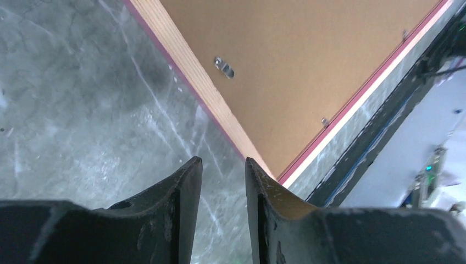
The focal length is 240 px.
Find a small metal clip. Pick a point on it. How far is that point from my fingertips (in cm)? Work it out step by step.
Where the fingertips would meet: pixel (222, 161), depth: about 14.9 cm
Small metal clip: pixel (222, 65), depth: about 20.0 cm
Ahead = object depth - fingertip depth = 20.0 - 14.9 = 5.1 cm
Right of the fingertips: about -0.2 cm
Down from the fingertips: about -7.5 cm
Total distance = sqrt(ahead^2 + right^2 + down^2) = sqrt(5.1^2 + (-0.2)^2 + (-7.5)^2) = 9.1 cm
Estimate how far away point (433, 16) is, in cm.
37.1
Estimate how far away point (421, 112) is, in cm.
55.2
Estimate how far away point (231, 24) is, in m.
0.193
